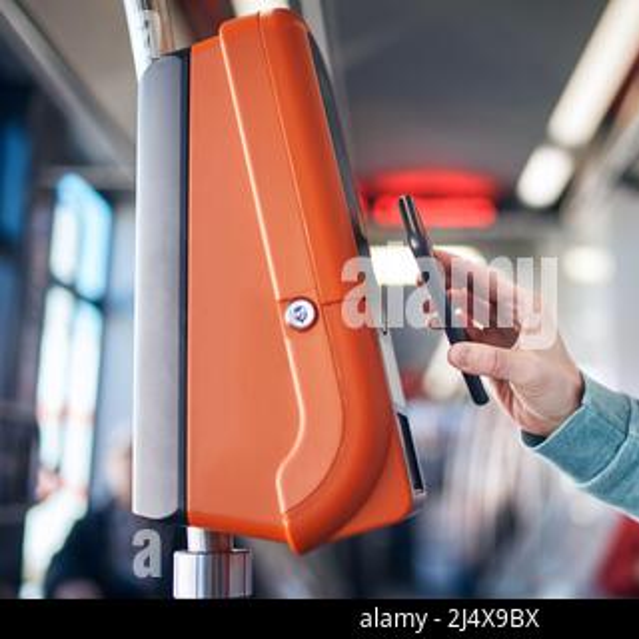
Prompt: How wide do my fingers need to spread to hold the chrome pole bracket (inches)? Answer in JSON.
Response: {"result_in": 2.0}

Prompt: Estimate the actual length of the black smartphone. [inches] Answer in JSON.
Response: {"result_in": 5.5}

